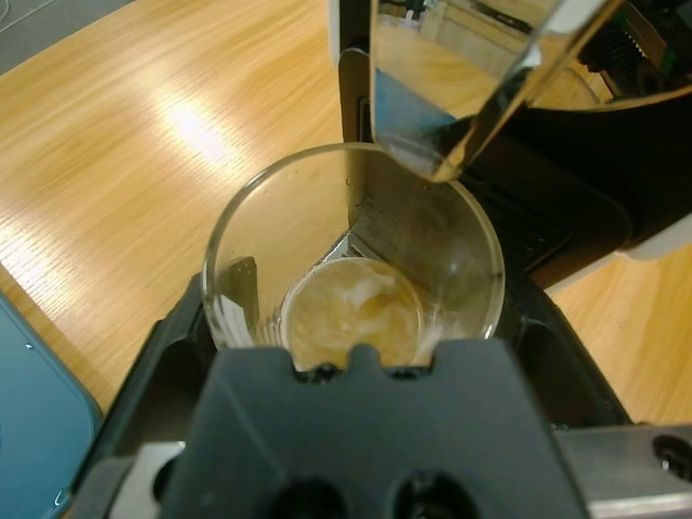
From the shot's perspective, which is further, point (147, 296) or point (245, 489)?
point (147, 296)

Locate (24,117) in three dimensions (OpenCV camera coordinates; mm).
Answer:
(-248, -123, 231)

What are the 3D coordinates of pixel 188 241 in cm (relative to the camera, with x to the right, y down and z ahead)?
(-10.2, -2.4, 19.8)

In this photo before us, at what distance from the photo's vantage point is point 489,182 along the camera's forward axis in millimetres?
81

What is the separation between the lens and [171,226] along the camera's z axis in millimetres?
202

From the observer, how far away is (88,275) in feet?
0.614

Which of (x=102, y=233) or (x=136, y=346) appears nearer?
(x=136, y=346)

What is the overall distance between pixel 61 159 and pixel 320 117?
0.183 meters

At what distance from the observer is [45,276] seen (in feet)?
0.610

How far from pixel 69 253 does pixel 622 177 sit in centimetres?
25.9

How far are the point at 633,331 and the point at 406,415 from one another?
212 mm

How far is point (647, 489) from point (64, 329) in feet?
0.787

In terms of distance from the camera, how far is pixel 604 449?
0.046m

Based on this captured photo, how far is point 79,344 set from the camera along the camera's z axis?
6.78 inches

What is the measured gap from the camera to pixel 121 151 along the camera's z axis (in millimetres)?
222

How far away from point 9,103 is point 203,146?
168mm

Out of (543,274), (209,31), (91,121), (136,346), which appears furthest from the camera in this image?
(209,31)

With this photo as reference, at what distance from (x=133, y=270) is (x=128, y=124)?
4.71 inches

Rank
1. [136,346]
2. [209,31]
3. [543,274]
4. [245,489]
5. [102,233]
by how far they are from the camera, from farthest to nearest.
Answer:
[209,31]
[102,233]
[136,346]
[543,274]
[245,489]

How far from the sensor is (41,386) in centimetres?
16.1

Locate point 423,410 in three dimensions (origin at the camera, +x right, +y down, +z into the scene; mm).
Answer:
(10, 19, 47)

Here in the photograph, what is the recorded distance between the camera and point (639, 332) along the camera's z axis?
0.187m

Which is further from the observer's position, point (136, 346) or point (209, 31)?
point (209, 31)
